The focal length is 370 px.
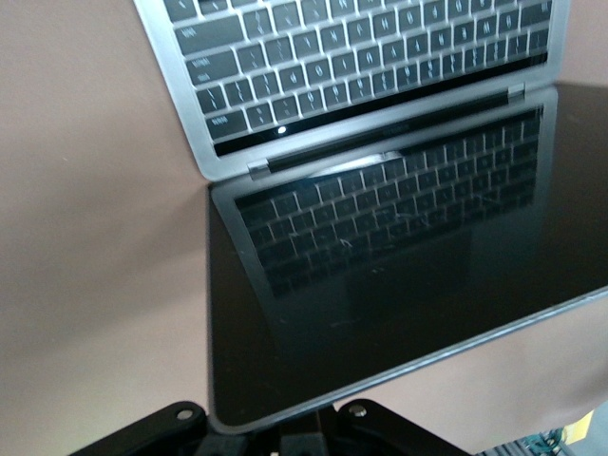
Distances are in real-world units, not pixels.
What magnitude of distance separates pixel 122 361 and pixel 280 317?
270 millimetres

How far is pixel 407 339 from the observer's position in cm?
11.7

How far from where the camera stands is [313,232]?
0.19m

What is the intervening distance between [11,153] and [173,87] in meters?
0.11

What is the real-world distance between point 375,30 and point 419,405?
45.5 cm

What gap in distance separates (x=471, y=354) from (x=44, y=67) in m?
0.52

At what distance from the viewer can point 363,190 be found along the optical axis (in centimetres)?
21.6

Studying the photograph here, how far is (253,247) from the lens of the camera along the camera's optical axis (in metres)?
0.19

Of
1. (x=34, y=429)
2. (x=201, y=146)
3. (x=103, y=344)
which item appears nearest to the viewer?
(x=201, y=146)

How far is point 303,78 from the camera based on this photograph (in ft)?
0.84

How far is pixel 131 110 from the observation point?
243 mm

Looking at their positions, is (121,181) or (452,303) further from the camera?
(121,181)

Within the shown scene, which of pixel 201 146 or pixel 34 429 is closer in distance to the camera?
pixel 201 146

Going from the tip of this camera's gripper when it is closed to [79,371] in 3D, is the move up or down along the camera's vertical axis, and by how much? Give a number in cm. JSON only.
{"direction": "down", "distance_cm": 6.4}

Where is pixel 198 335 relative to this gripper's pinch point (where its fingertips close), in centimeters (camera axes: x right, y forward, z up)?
(-9.2, 18.0, -3.5)

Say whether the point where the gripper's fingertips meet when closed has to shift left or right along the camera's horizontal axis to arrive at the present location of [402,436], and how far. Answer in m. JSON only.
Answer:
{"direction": "right", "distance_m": 0.036}

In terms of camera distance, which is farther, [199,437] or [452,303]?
[452,303]

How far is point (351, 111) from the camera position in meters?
0.28

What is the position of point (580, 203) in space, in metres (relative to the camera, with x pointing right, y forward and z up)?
(0.118, 0.157, 0.012)

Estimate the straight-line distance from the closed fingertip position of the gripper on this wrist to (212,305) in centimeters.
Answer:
4.5

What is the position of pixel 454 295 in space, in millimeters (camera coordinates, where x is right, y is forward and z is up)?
(52, 129, -22)

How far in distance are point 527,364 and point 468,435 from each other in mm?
153

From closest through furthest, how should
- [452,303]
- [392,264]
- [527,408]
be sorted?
[452,303] → [392,264] → [527,408]

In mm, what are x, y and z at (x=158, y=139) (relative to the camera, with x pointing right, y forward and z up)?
(-104, 256, 65)

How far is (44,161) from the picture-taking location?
24.3cm

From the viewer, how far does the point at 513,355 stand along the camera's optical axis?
496mm

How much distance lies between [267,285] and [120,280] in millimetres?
197
